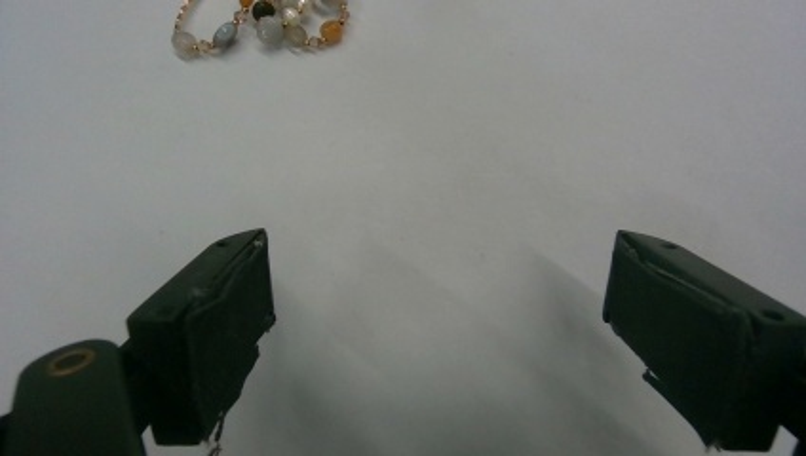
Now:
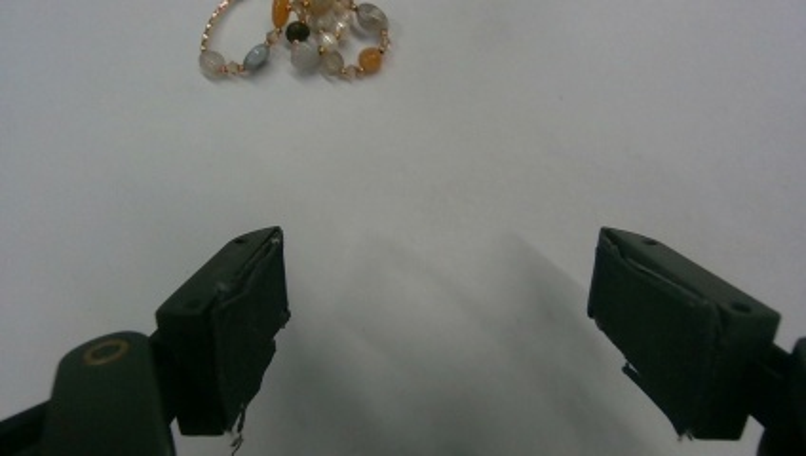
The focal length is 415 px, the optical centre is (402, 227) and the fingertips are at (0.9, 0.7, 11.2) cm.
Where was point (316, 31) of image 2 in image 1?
[281, 10]
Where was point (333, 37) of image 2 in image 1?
[295, 11]
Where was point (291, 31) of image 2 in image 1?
[257, 10]
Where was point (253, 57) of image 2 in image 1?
[222, 35]
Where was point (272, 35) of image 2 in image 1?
[240, 14]
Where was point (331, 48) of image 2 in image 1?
[294, 22]
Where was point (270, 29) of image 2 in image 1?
[238, 9]
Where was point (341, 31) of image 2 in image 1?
[303, 6]
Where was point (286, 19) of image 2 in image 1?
[252, 1]
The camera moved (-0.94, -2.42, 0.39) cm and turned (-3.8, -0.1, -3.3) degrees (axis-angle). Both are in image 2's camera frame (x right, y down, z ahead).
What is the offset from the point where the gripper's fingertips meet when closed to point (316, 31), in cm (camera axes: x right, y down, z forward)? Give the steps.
Same point in image 1: (281, 10)
Lens distortion: small
With the camera's turn undone = (281, 10) rotated by (3.8, 0.1, 3.3) degrees = (291, -33)
Parallax in y = -33 - 31 = -64 px
Pixels from centre = -33 - 227 = -260 px
Depth = (focal length * move down - pixels from centre * move ahead) / parallax = (415 * (-2.42) - (-260) * 0.39) / (-64) = (-1004.3 - (-101.4)) / (-64) = -902.9 / (-64) = 14.1 cm
Right of the camera = (x - centre x) * depth / focal length = (316 - 402) * 14.1 / 415 = -2.9 cm
Down from the camera = (y - centre y) * depth / focal length = (31 - 227) * 14.1 / 415 = -6.7 cm
From the fingertips = (right, down, depth) - fingertips = (-2.9, -6.7, 14.1) - (0.9, 0.7, 11.2) = (-3.8, -7.4, 2.9) cm
Is that point where the fingertips would close? no
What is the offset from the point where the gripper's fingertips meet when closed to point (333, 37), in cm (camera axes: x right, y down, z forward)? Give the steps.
Same point in image 1: (295, 11)
Lens distortion: small
With the camera's turn undone = (295, 11) rotated by (3.8, 0.1, 3.3) degrees = (306, -31)
Parallax in y = -31 - 37 = -68 px
Pixels from centre = -31 - 227 = -258 px
Depth = (focal length * move down - pixels from centre * move ahead) / parallax = (415 * (-2.42) - (-258) * 0.39) / (-68) = (-1004.3 - (-100.62)) / (-68) = -903.68 / (-68) = 13.3 cm
Right of the camera = (x - centre x) * depth / focal length = (333 - 402) * 13.3 / 415 = -2.2 cm
Down from the camera = (y - centre y) * depth / focal length = (37 - 227) * 13.3 / 415 = -6.1 cm
From the fingertips = (right, down, depth) - fingertips = (-2.2, -6.1, 13.3) - (0.9, 0.7, 11.2) = (-3.1, -6.8, 2.1) cm
Is that point where the fingertips would close? no
